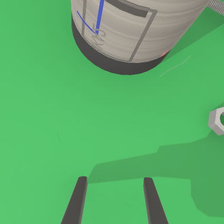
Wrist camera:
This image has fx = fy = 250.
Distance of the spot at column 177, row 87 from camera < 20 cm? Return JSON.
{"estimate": true}
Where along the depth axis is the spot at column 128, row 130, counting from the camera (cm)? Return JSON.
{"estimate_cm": 11.9}
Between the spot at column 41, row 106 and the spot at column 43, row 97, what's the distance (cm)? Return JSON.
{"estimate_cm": 0.5}
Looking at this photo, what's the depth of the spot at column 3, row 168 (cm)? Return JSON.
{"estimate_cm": 10.7}
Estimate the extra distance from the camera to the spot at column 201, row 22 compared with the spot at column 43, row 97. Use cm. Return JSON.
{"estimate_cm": 2.4}
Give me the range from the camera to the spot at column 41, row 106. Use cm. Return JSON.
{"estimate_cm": 11.5}
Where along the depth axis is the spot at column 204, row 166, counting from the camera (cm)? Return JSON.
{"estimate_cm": 12.1}
